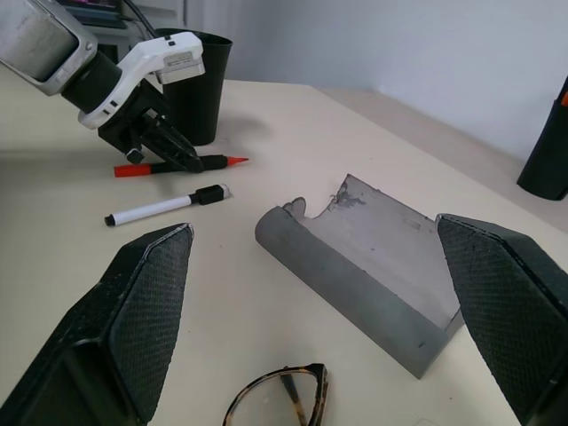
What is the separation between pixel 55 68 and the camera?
25.8 cm

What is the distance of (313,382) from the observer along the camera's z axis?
188 millimetres

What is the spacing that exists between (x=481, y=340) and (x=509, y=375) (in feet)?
0.034

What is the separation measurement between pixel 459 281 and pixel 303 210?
23.6 cm

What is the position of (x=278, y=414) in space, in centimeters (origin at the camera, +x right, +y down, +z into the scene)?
(-0.1, 9.8, 17.0)

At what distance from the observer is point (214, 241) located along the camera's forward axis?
278mm

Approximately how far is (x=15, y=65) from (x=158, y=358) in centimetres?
27.3

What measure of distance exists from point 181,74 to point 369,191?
0.203 metres

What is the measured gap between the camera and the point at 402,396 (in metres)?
0.189

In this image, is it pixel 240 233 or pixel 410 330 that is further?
pixel 240 233

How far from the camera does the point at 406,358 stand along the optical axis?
208mm

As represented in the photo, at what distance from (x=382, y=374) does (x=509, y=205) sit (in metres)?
0.344

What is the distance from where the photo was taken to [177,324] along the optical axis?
88 millimetres

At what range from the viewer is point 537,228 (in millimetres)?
394

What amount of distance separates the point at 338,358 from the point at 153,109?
10.35 inches

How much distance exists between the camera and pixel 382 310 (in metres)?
0.223

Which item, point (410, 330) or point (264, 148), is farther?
point (264, 148)

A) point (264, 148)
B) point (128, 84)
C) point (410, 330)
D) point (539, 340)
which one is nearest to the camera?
point (539, 340)

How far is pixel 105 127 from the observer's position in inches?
12.08

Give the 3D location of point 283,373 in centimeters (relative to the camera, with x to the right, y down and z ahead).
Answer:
(0.2, 8.7, 19.0)

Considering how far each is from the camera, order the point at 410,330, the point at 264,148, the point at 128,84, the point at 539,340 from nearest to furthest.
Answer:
the point at 539,340 → the point at 410,330 → the point at 128,84 → the point at 264,148

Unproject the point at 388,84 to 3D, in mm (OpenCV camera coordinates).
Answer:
(255, -301, 821)

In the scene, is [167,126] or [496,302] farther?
[167,126]
